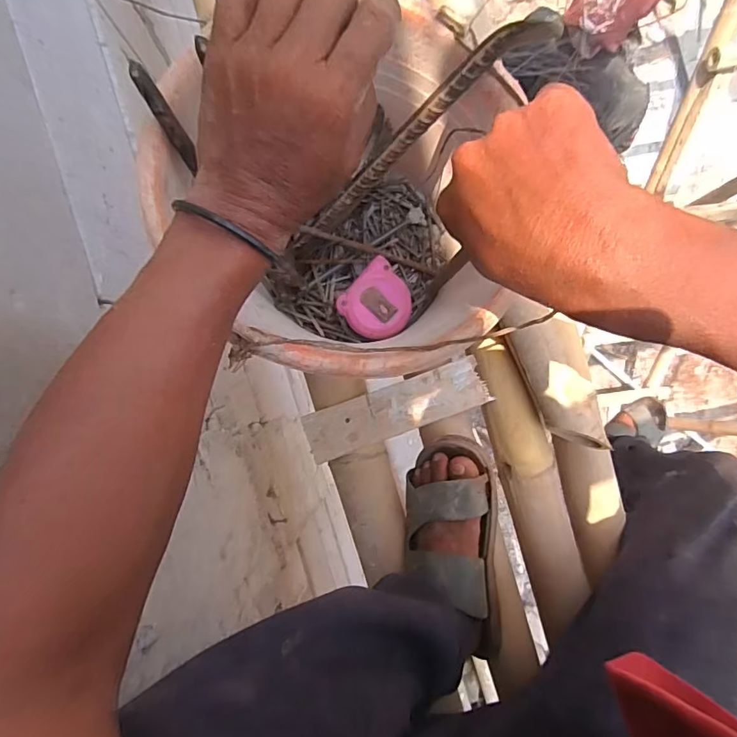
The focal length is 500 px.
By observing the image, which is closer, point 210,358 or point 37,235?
point 210,358

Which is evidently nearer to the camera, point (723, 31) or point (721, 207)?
point (723, 31)

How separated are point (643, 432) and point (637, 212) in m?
0.944

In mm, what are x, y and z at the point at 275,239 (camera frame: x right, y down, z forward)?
(-48, -67, 274)

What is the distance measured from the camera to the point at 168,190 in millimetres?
362

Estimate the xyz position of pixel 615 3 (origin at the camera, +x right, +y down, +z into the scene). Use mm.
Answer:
(533, -773, 1106)

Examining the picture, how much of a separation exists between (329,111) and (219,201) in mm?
69

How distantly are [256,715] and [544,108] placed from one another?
31.3cm

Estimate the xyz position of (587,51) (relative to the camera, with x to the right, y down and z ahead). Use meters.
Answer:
(0.531, -0.753, 1.235)

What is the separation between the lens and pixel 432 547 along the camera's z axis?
489mm

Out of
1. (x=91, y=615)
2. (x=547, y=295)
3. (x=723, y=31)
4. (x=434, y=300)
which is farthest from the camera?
(x=723, y=31)

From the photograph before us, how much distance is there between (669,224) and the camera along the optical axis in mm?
194

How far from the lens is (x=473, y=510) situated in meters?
0.487

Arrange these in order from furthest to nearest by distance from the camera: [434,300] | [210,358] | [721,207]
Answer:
[721,207], [434,300], [210,358]

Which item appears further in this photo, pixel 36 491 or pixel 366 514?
pixel 366 514

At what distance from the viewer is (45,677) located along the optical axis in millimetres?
168

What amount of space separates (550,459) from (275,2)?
1.537 feet

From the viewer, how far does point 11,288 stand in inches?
14.09

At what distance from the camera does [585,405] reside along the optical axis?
49.3 cm

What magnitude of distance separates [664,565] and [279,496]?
22.24 inches

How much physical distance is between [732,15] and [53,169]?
158.7 centimetres

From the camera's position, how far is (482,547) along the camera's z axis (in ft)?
1.617

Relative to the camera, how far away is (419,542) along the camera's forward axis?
509mm
